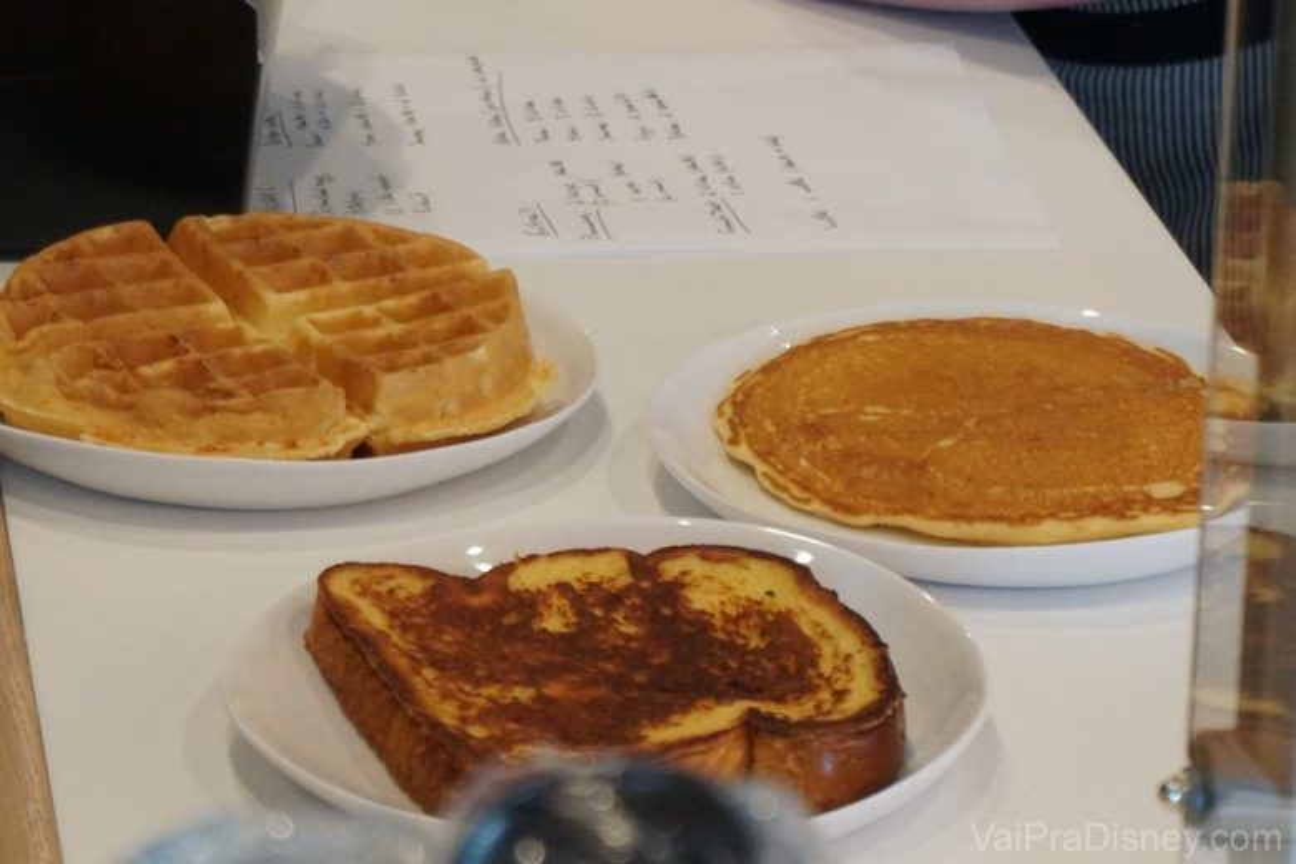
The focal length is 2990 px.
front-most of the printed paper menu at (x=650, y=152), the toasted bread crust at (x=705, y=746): The toasted bread crust.
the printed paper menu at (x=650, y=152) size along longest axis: 0.299 meters.
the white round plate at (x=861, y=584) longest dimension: 0.188 meters.
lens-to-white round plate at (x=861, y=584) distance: 0.788 meters.
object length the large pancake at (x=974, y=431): 0.142 meters.
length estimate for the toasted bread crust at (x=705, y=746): 0.138 meters.
